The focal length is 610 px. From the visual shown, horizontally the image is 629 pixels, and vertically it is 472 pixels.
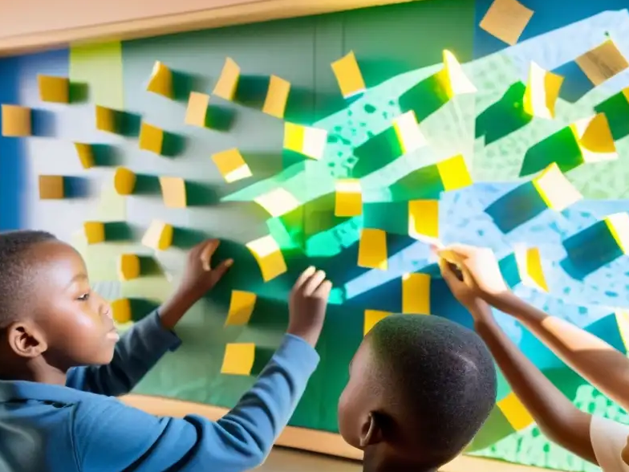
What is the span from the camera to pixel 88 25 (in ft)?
4.00

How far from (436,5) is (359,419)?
2.20 feet

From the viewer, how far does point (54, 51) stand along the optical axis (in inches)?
53.9

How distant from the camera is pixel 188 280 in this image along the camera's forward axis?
1180mm

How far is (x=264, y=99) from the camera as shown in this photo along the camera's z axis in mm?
1134

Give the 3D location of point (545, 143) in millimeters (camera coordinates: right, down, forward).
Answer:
(355, -143, 925)

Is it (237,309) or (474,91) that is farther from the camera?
(237,309)

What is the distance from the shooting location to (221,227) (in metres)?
1.19

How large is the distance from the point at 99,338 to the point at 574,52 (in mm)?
800

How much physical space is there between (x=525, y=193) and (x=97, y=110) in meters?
0.86

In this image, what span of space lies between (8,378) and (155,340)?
1.05 ft

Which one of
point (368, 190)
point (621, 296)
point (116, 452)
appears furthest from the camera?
point (368, 190)

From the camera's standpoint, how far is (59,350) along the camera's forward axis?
0.83 meters

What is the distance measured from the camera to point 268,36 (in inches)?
44.3

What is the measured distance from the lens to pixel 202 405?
4.00 feet

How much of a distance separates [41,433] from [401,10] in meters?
0.82

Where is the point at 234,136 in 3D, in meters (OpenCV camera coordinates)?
(-0.15, -0.19, 1.17)

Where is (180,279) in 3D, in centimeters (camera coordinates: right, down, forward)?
(-26, 9, 122)

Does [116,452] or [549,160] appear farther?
[549,160]

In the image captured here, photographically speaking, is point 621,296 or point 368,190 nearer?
point 621,296

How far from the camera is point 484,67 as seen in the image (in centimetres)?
95

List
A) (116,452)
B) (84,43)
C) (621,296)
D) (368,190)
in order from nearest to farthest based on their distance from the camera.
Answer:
(116,452), (621,296), (368,190), (84,43)

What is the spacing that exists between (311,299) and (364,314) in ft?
0.31
